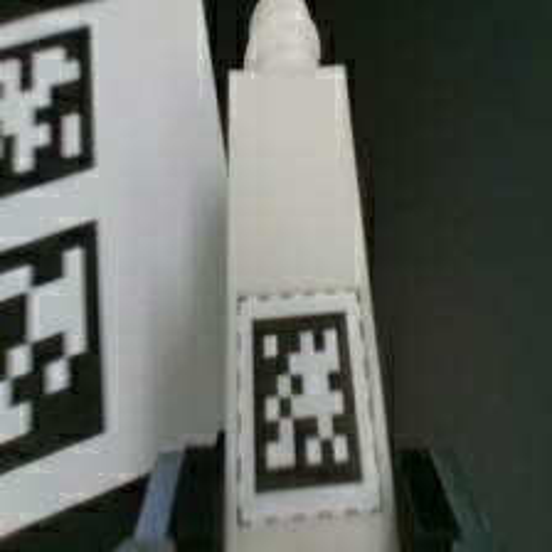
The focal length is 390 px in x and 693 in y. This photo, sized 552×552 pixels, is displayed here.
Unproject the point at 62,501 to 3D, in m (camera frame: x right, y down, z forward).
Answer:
(-0.067, 0.040, 0.121)

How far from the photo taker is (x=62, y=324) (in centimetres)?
13.7

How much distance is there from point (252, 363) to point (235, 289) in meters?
0.01

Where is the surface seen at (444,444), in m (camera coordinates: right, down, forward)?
(0.055, 0.032, 0.130)

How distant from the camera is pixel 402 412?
132 mm

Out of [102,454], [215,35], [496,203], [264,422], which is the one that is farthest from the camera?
[215,35]

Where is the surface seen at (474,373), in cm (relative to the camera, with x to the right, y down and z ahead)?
(6.8, 2.0, 13.7)

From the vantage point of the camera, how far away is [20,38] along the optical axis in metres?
0.17

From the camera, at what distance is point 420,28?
186 millimetres

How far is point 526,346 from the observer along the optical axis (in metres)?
0.14

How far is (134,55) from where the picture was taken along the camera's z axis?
0.571 feet

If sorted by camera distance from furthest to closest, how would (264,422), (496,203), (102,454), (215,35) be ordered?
(215,35)
(496,203)
(102,454)
(264,422)

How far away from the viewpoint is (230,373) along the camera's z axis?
0.08 m

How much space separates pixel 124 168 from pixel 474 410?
0.14 meters

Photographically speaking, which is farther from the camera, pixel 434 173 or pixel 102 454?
pixel 434 173

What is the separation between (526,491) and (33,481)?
15.7 cm

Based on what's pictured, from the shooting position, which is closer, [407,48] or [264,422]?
[264,422]

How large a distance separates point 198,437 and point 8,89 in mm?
122

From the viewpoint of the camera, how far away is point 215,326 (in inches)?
5.45

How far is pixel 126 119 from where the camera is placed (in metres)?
0.16

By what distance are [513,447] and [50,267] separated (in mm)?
166

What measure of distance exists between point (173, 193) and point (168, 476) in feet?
0.29

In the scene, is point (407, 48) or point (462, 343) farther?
point (407, 48)
